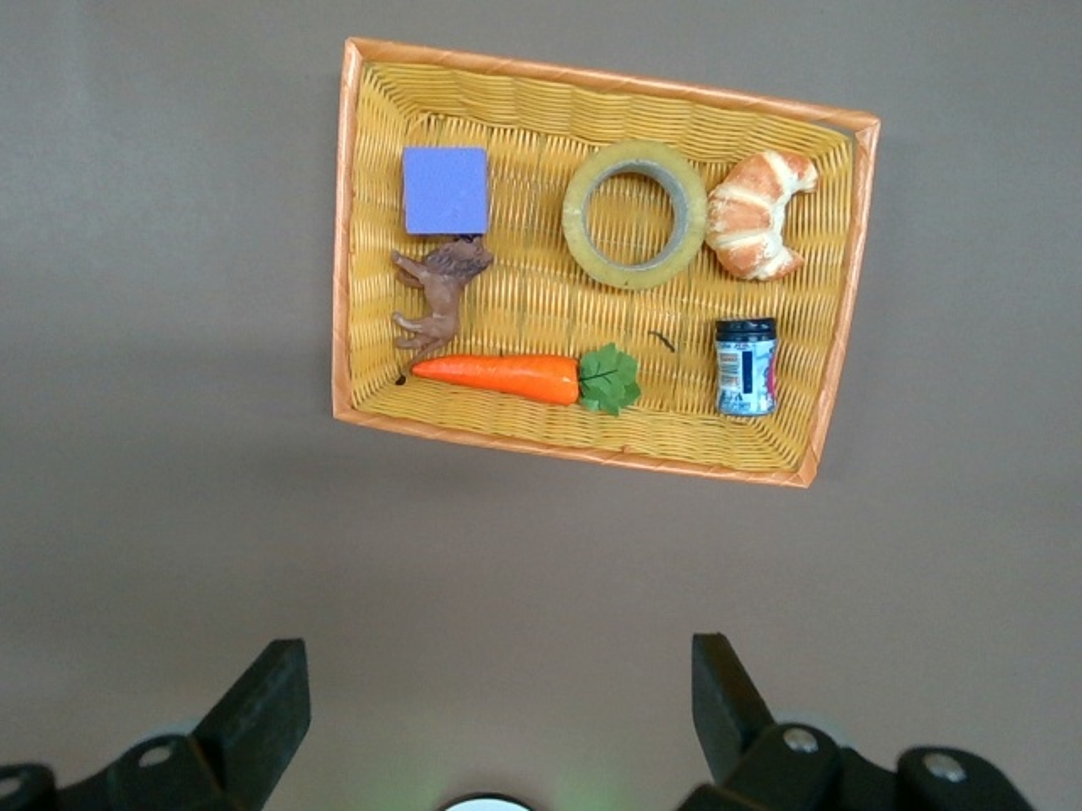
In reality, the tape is one hundred seven millimetres wide.
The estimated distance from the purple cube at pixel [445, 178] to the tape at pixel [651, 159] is one hundred fifty-two millimetres.
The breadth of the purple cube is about fifty-nine millimetres.
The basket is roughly three hundred ninety millimetres across.
